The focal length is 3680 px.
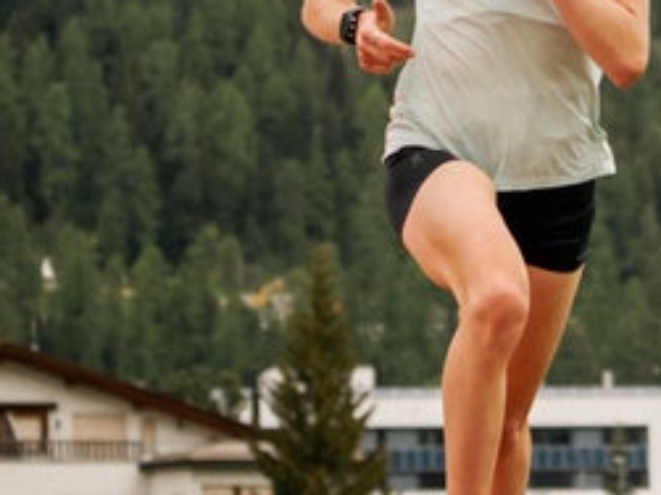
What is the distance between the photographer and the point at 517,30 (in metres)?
11.1

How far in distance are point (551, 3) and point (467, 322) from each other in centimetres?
104

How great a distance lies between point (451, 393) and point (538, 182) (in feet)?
2.37

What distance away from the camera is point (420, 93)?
36.9 feet

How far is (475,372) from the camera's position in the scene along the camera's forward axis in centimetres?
1094

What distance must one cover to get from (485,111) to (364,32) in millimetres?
440

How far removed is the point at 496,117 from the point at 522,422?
1105 millimetres

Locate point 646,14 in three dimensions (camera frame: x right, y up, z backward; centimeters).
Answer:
(95, 70, -1107)

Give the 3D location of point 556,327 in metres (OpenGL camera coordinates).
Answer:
(0.71, -0.25, -11.60)

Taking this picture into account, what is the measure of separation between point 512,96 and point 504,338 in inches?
31.6

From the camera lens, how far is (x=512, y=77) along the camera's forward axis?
11166 millimetres

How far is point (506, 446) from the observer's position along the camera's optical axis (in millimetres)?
11706

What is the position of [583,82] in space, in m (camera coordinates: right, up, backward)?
(0.77, 0.50, -11.21)

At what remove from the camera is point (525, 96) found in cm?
1118

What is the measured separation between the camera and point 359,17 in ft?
37.4

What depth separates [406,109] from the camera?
444 inches

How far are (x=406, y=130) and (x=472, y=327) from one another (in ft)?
2.64

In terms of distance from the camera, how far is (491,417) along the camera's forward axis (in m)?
11.1
